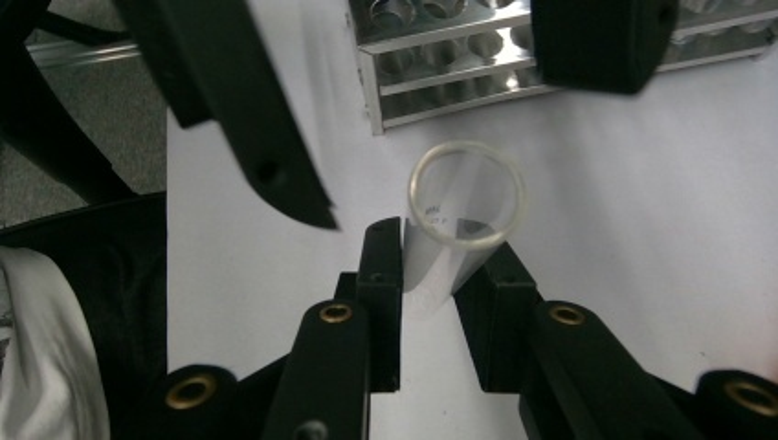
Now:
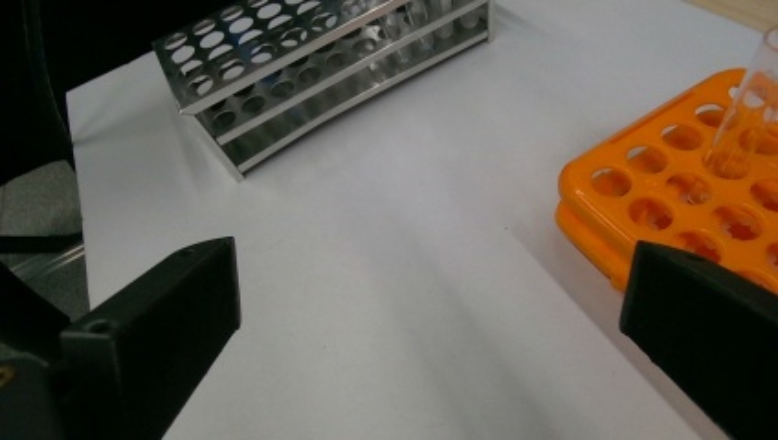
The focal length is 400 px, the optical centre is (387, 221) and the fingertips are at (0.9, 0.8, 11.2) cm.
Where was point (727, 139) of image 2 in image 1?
out of view
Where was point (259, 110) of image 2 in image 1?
[447, 70]
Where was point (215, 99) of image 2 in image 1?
[408, 44]
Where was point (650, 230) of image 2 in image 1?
out of view
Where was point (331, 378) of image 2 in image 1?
out of view
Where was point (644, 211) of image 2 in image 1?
out of view
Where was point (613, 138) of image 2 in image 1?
out of view
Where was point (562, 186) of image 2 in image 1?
out of view
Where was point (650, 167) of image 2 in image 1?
out of view
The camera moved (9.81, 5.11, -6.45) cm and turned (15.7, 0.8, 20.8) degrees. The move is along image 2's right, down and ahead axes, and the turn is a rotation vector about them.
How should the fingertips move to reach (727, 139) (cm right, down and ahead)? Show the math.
Same point in image 1: out of view, so can't triangulate
Estimated depth ≈ 17.0 cm
Right of the camera ≈ 14.6 cm
Down from the camera ≈ -3.5 cm
Offset = (right, down, depth) - fingertips = (14.6, -3.5, 17.0) - (0.9, 0.8, 11.2) = (13.7, -4.3, 5.8) cm
Between the fingers? no
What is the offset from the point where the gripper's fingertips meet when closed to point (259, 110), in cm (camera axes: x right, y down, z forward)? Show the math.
Same point in image 1: (447, 70)
Lens distortion: small
With the camera's turn undone = (447, 70) rotated by (-15.7, -0.8, -20.8) degrees = (403, 175)
Disparity in x = 403 - 259 = 144 px
Pixels from centre = 403 - 387 = 16 px
Depth = (focal length × move right - pixels from centre × move ahead) / disparity = (400 × 9.81 - 16 × (-6.45)) / 144 = (3924 - (-103.2)) / 144 = 4027.2 / 144 = 28.0 cm
Right of the camera = (x - centre x) × depth / focal length = (259 - 387) × 28.0 / 400 = -9.0 cm
Down from the camera = (y - centre y) × depth / focal length = (110 - 221) × 28.0 / 400 = -7.8 cm
Offset = (right, down, depth) - fingertips = (-9.0, -7.8, 28.0) - (0.9, 0.8, 11.2) = (-9.9, -8.6, 16.8) cm
Between the fingers? no
